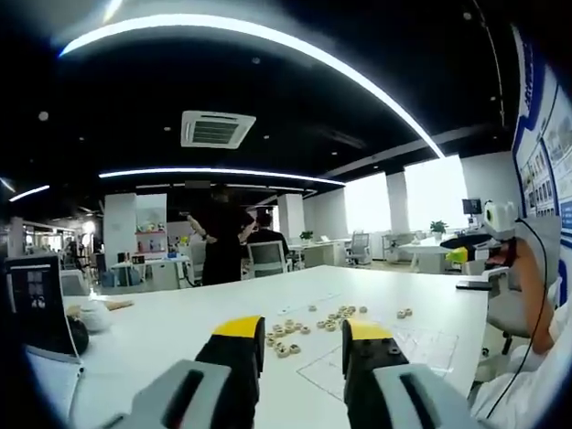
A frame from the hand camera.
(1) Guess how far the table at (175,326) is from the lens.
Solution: 46.9 cm
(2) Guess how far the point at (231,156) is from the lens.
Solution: 373.0 cm
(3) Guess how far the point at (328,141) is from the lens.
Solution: 349.9 cm
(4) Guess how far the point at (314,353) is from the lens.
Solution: 33.7 cm
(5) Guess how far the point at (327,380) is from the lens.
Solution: 23.8 cm
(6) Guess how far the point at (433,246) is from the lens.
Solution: 178.6 cm
